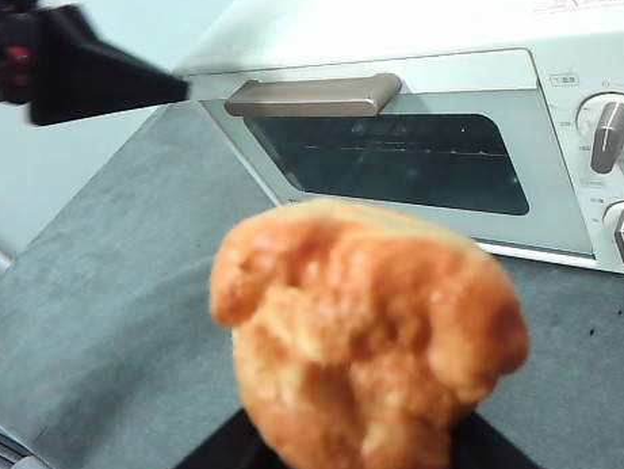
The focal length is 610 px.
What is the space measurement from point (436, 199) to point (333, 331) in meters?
0.383

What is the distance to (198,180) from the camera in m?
0.780

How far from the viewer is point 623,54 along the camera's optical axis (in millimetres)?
259

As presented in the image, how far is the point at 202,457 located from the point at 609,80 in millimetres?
257

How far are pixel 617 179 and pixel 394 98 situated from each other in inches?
5.27

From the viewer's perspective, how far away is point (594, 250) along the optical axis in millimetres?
371

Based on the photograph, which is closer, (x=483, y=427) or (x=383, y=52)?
(x=483, y=427)

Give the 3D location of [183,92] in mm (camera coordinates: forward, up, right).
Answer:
(409, 93, -84)

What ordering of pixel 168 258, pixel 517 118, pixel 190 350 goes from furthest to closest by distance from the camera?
pixel 168 258, pixel 190 350, pixel 517 118

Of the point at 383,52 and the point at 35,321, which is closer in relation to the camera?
the point at 383,52

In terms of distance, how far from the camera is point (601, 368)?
0.367m

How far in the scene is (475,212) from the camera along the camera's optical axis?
42.8 centimetres

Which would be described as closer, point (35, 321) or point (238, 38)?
point (238, 38)

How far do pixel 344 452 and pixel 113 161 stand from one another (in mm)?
924

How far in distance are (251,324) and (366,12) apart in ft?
1.090

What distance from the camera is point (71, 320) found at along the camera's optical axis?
706mm

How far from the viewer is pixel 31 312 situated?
76.3 cm

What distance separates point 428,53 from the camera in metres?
0.323

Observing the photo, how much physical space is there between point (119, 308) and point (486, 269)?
2.080 ft

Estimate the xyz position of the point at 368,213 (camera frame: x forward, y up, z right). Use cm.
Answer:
(9.9, 0.3, 0.9)

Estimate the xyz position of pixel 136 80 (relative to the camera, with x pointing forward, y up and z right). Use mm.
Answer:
(398, 97, -111)

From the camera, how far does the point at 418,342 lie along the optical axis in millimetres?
84

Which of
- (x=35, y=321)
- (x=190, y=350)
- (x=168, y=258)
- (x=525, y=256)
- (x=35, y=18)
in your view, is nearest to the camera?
(x=35, y=18)
